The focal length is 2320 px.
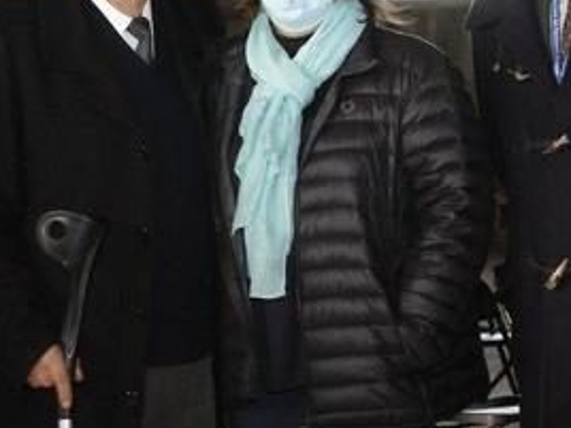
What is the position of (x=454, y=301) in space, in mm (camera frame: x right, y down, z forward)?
(269, 139, 3741)

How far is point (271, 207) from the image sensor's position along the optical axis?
12.2ft

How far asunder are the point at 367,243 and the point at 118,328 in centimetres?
46

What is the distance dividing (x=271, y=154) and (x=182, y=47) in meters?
0.23

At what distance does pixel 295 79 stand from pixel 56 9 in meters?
0.41

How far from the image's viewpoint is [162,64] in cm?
369

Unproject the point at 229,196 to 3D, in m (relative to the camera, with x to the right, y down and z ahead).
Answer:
(-0.09, -0.03, 3.74)

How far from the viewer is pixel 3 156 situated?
11.6 ft

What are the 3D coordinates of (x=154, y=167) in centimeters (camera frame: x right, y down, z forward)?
(-20, -7, 360)

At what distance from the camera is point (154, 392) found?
3.63 m

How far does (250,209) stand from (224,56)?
27cm

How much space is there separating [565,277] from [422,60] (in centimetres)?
42

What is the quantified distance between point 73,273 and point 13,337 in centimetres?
17

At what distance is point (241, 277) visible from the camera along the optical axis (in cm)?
375

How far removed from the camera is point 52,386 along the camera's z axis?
347 centimetres

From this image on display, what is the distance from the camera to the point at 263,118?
373cm

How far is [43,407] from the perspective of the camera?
3.56 metres

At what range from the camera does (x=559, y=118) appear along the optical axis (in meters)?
3.74

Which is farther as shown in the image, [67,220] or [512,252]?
[512,252]
